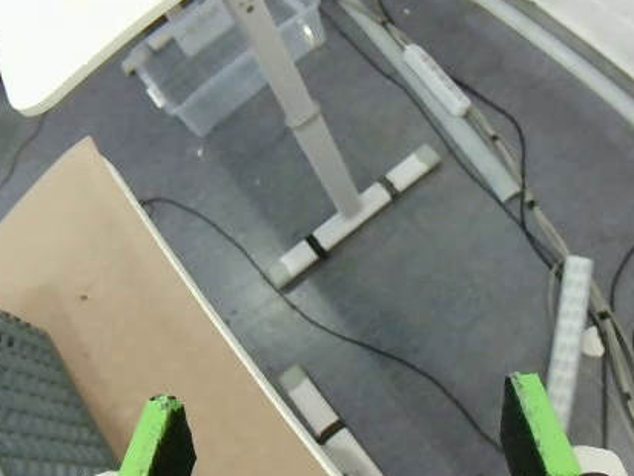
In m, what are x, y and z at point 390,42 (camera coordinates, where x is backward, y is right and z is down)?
(-1.544, 0.205, -0.567)

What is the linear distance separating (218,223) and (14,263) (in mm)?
1056

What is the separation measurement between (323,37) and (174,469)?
1.62 m

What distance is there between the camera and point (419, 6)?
157.9 centimetres

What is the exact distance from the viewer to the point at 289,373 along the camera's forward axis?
1.28 meters

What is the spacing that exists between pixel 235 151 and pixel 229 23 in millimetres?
482

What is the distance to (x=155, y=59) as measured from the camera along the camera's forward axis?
5.659ft

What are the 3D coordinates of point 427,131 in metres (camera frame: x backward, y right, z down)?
(-1.409, 0.281, -0.277)

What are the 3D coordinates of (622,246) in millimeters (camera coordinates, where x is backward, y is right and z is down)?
(-1156, 699, 11)

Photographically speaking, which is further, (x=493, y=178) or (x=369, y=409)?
(x=493, y=178)

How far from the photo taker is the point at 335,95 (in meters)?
1.54

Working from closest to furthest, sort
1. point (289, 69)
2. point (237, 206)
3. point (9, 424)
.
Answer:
point (9, 424)
point (289, 69)
point (237, 206)

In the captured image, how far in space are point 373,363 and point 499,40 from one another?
950 millimetres

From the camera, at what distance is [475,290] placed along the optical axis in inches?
48.42

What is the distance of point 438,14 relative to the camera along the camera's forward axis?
5.080 ft

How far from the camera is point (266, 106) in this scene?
159.6 centimetres

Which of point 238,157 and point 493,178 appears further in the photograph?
point 238,157

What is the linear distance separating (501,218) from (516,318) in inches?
9.58

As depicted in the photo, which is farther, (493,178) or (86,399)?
(493,178)

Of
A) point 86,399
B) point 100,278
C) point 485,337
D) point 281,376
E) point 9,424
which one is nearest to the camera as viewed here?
point 9,424

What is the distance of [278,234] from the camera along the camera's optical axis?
4.690 ft

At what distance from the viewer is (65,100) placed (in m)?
1.89

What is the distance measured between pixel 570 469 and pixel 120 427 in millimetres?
332
